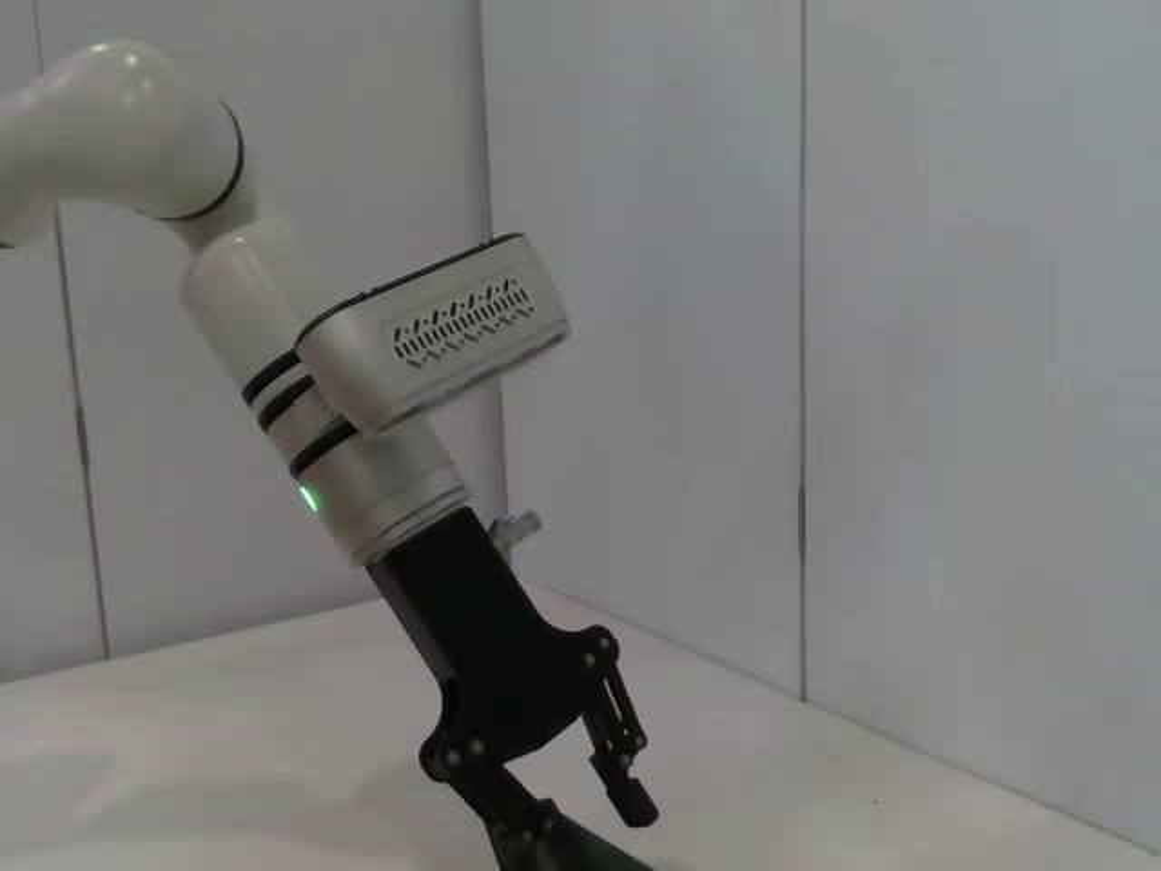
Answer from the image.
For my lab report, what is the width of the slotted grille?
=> approx. 0.7 inches
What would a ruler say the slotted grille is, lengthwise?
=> approx. 2.3 inches
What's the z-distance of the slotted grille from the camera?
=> approx. 16.9 inches
